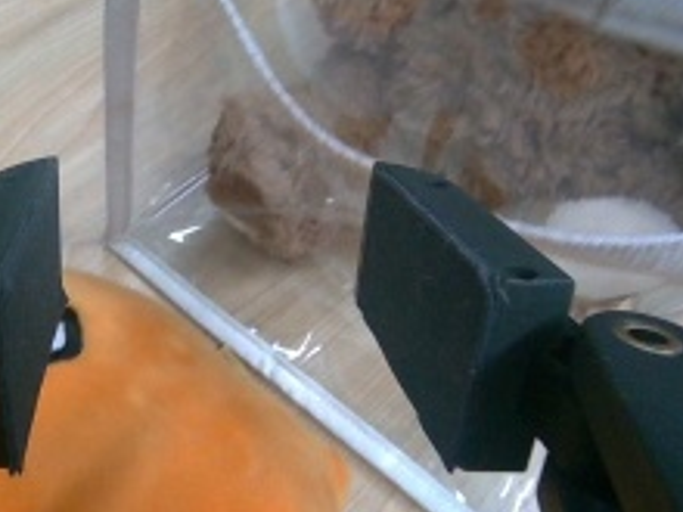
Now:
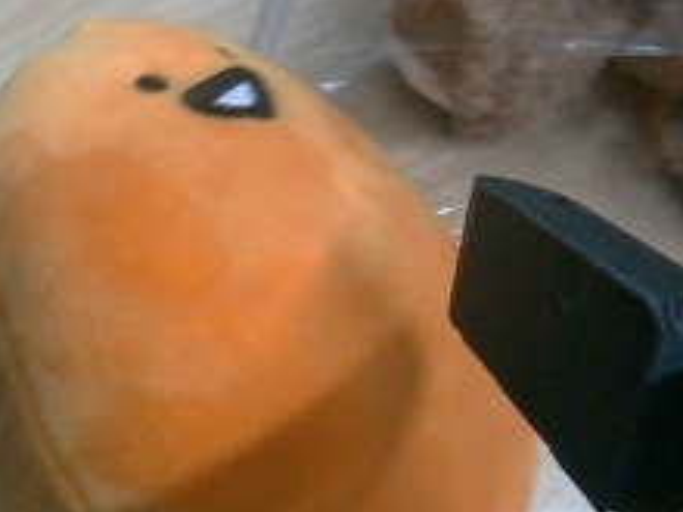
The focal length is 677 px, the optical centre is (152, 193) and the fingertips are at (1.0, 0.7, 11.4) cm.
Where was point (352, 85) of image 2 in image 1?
[204, 229]
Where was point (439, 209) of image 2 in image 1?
[271, 347]
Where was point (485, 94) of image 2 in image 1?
[295, 240]
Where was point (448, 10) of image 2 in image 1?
[246, 188]
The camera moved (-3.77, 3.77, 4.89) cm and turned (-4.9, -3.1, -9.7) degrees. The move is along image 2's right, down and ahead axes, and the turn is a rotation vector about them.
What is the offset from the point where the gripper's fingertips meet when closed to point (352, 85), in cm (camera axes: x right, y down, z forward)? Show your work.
Same point in image 1: (204, 229)
Lens distortion: small
Without the rotation = (204, 229) rotated by (4.9, 3.1, 9.7) degrees = (239, 183)
Shift in x = 239 - 352 = -113 px
Pixels from centre = 239 - 152 = 87 px
Depth = (focal length * move right - pixels from centre * move ahead) / shift = (677 * (-3.77) - 87 * 4.89) / (-113) = (-2552.29 - 425.43) / (-113) = -2977.72 / (-113) = 26.4 cm
Right of the camera = (x - centre x) * depth / focal length = (352 - 152) * 26.4 / 677 = 7.8 cm
Down from the camera = (y - centre y) * depth / focal length = (85 - 193) * 26.4 / 677 = -4.2 cm
Offset = (right, down, depth) - fingertips = (7.8, -4.2, 26.4) - (1.0, 0.7, 11.4) = (6.8, -4.9, 15.0) cm
Between the fingers? no
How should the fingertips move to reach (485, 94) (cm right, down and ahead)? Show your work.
Same point in image 1: (295, 240)
Lens distortion: small
Without the rotation = (295, 240) rotated by (4.9, 3.1, 9.7) degrees = (328, 209)
Shift in x = 328 - 485 = -157 px
Pixels from centre = 328 - 152 = 176 px
Depth = (focal length * move right - pixels from centre * move ahead) / shift = (677 * (-3.77) - 176 * 4.89) / (-157) = (-2552.29 - 860.64) / (-157) = -3412.93 / (-157) = 21.7 cm
Right of the camera = (x - centre x) * depth / focal length = (485 - 152) * 21.7 / 677 = 10.7 cm
Down from the camera = (y - centre y) * depth / focal length = (94 - 193) * 21.7 / 677 = -3.2 cm
Offset = (right, down, depth) - fingertips = (10.7, -3.2, 21.7) - (1.0, 0.7, 11.4) = (9.7, -3.9, 10.3) cm
Between the fingers? no
